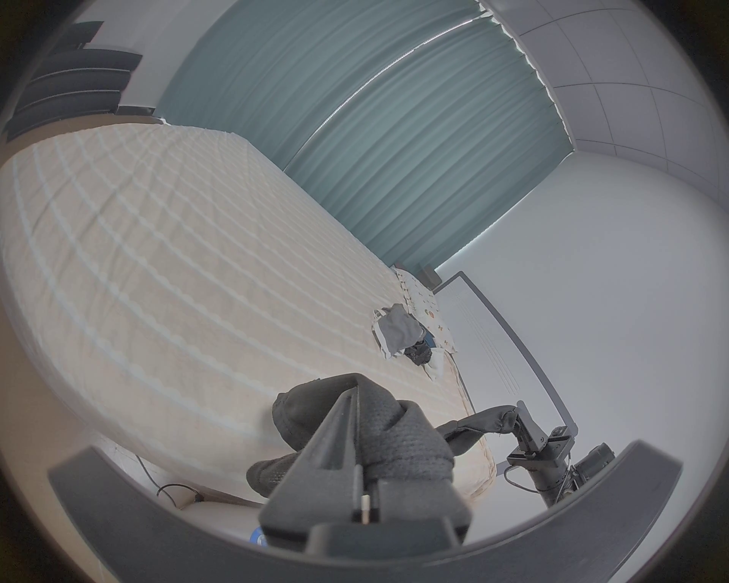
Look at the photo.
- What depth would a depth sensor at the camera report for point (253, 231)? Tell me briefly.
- It's roughly 0.53 m from the lens.
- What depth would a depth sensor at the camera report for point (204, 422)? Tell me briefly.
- It's roughly 0.19 m from the lens.
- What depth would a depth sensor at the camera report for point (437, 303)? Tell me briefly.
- It's roughly 1.67 m from the lens.
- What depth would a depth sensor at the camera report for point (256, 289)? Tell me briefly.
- It's roughly 0.42 m from the lens.
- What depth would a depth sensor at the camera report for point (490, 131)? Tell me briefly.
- It's roughly 1.25 m from the lens.
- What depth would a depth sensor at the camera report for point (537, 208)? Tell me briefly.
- It's roughly 1.36 m from the lens.
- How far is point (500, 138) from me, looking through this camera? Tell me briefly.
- Estimated at 1.27 m.
